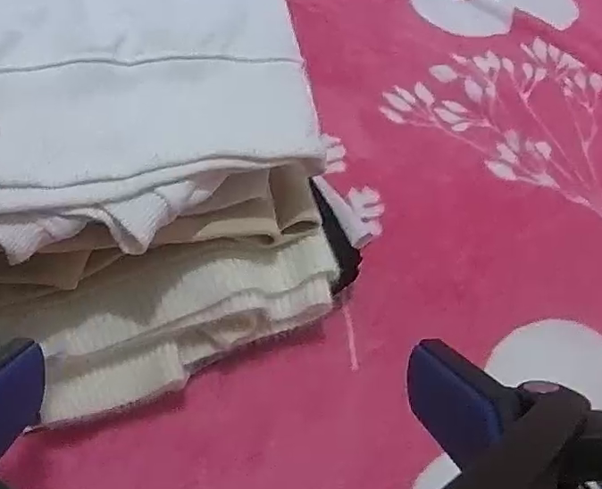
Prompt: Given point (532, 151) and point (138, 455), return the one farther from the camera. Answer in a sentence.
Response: Point (532, 151) is farther.

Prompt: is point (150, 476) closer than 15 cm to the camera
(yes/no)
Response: no

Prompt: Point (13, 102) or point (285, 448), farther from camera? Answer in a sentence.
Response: It would be point (285, 448).

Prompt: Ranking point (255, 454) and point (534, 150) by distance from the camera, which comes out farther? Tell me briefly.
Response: Farther: point (534, 150)

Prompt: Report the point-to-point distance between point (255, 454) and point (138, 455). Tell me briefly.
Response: About 5.6 cm.

